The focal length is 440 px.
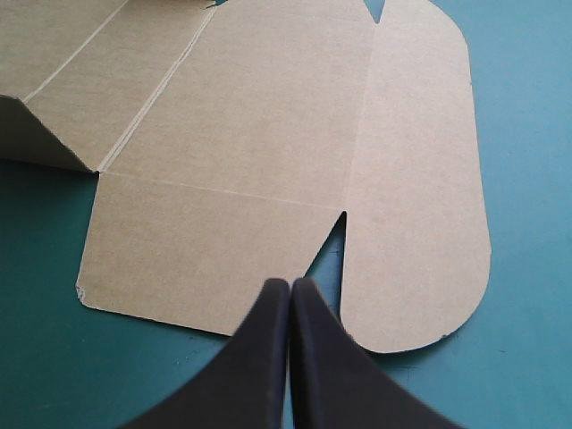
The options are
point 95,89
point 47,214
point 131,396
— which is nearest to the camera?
point 131,396

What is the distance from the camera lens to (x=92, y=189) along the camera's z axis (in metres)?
0.317

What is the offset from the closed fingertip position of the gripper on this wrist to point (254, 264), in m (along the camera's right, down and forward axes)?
(-0.021, 0.013, 0.162)

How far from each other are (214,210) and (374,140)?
0.148m

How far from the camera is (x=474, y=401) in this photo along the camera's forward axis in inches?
9.36

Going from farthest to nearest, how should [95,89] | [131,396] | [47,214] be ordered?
1. [95,89]
2. [47,214]
3. [131,396]

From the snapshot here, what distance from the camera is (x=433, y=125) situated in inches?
15.24

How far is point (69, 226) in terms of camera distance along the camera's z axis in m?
0.296

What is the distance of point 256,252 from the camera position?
29.0cm

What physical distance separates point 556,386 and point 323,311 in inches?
8.61

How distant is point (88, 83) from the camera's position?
0.395m

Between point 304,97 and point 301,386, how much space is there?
34.5 centimetres

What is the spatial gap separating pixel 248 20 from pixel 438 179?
0.280 m

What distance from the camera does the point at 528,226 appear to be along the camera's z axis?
318mm

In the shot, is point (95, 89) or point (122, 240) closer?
point (122, 240)

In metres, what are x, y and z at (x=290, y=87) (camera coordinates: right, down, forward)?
(0.005, -0.100, 0.413)

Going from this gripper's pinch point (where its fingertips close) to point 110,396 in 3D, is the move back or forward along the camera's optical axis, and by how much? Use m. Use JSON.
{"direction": "forward", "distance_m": 0.107}

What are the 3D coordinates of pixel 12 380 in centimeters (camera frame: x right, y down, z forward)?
(-14.2, 9.7, 23.1)

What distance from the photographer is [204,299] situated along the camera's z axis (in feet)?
0.873

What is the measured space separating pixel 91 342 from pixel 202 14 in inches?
14.51

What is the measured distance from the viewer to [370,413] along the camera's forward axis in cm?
6.3

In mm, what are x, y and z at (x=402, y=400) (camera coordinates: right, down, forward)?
(18, 31, 67)

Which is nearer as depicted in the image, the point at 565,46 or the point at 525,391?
the point at 525,391

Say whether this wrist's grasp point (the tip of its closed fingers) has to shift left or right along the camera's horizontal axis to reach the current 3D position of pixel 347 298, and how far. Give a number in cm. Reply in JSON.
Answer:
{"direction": "right", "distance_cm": 3.7}

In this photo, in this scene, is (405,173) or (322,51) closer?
(405,173)

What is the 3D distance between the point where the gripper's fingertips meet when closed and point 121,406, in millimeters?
154

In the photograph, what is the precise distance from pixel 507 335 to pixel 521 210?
10.5 centimetres
